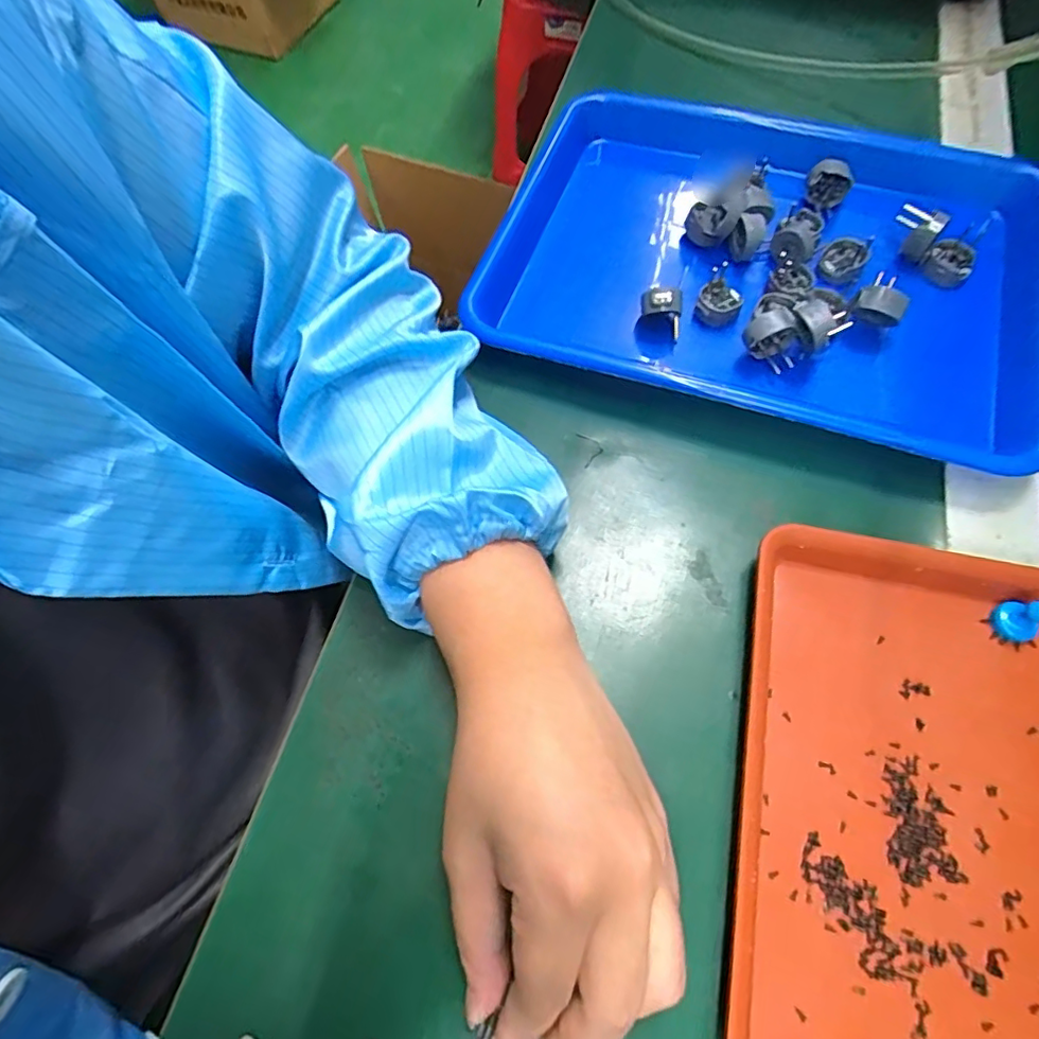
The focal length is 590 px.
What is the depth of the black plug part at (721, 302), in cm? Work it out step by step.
Opposite edges: (733, 287), (699, 323)
True span: about 3.0 cm
Apparent span = sqrt((733 - 699)^2 + (323 - 287)^2) = 50 px
Distance from the camera = focal length * true span / apparent span = 590 * 3.0 / 50 = 35.4 cm
